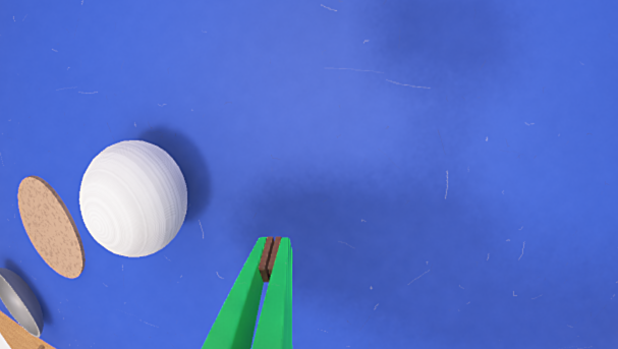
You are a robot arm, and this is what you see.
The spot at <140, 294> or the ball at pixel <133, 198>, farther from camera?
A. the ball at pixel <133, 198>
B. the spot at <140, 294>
B. the spot at <140, 294>
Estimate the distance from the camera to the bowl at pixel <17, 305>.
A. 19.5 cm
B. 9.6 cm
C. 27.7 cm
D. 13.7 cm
C. 27.7 cm
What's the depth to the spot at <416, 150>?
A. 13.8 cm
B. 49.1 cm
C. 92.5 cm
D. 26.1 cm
A. 13.8 cm
